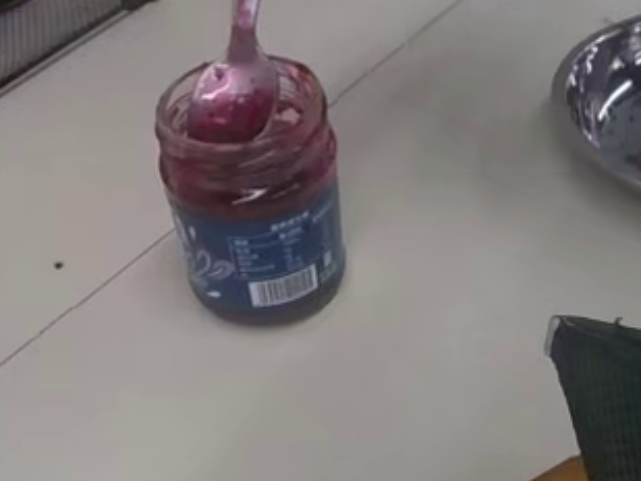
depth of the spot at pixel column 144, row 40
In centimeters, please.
The depth is 47.3 centimeters.

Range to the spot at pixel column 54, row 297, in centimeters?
The camera is 31.8 centimeters from the spot at pixel column 54, row 297.

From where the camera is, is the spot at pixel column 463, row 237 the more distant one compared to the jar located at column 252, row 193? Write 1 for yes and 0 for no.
1

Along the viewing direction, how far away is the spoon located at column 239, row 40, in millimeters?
The camera is 260 millimeters from the spoon located at column 239, row 40.

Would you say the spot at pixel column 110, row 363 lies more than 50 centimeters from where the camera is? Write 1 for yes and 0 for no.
0

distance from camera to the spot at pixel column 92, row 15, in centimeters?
The spot at pixel column 92, row 15 sits about 49.9 centimeters away.

